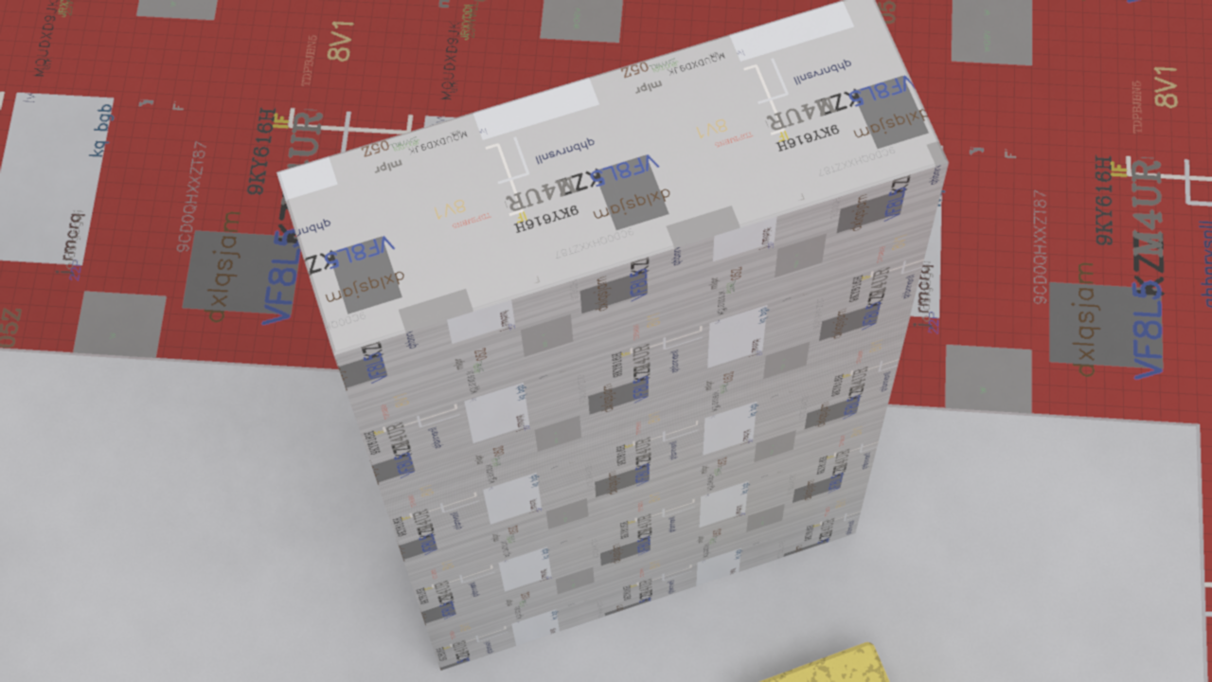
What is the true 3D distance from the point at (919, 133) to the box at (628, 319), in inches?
3.9

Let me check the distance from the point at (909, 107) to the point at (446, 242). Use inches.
5.3

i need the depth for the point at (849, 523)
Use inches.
35.3

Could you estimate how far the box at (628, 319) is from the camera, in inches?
25.3

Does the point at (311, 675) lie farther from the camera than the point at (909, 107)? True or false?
true

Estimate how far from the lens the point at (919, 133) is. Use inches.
24.5

